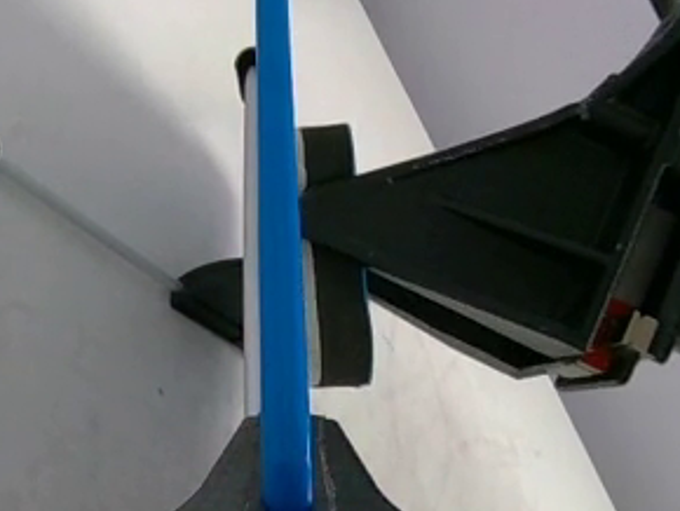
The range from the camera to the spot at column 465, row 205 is 0.242m.
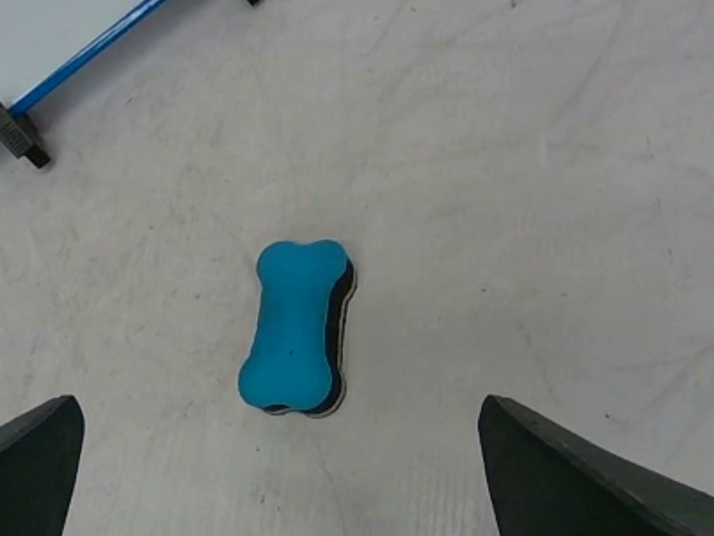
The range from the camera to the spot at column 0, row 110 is 0.344m.
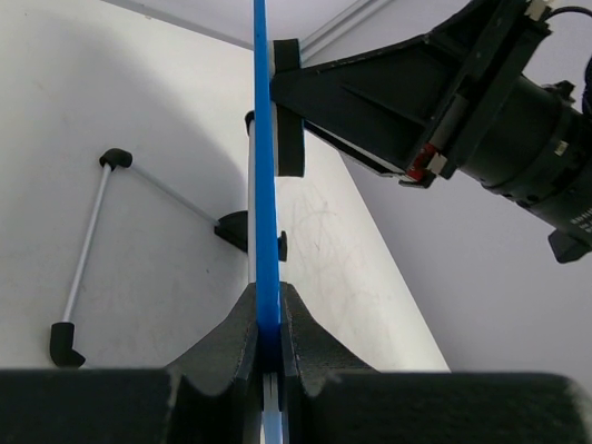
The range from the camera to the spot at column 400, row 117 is 0.221m.
